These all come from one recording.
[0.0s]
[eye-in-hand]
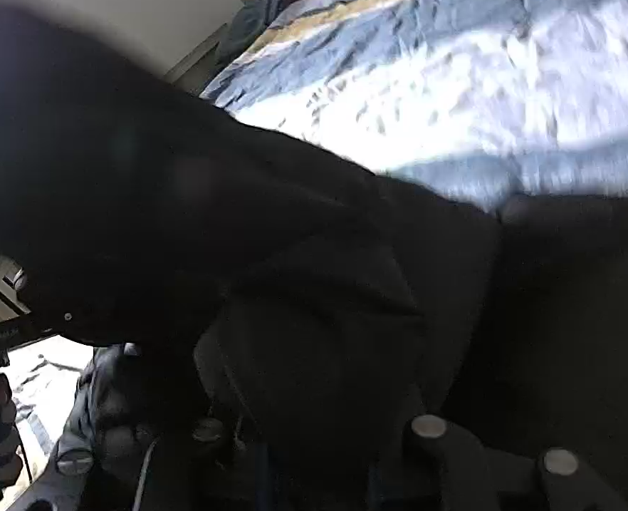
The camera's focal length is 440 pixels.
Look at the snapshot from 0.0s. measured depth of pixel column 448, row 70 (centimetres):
54.8
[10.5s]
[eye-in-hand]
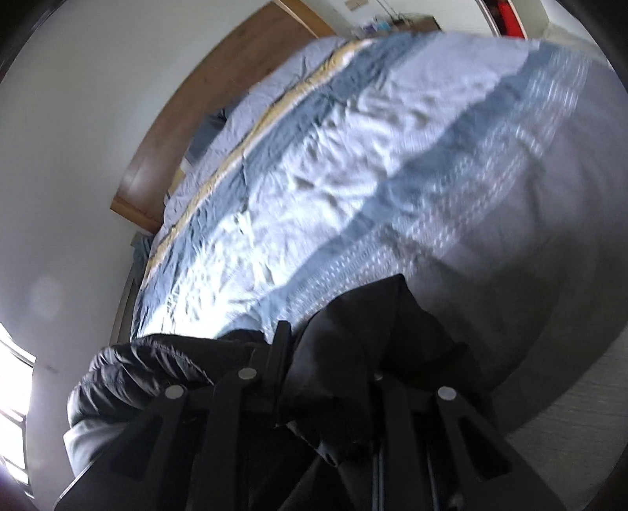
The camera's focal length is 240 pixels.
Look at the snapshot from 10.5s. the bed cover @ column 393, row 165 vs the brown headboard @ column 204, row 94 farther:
brown headboard
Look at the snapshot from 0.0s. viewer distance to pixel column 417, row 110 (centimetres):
51.7
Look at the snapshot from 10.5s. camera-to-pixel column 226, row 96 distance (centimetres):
107.8
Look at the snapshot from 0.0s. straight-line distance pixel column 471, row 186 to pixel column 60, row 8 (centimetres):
171.2
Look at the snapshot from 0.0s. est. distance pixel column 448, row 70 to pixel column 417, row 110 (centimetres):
9.7
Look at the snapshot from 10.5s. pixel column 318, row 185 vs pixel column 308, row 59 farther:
pixel column 308, row 59
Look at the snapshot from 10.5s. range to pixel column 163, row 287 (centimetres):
76.2
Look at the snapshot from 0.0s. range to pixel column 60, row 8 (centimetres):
129.9
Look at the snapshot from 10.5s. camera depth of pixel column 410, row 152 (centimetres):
23.3
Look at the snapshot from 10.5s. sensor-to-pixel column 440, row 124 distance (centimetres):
22.0
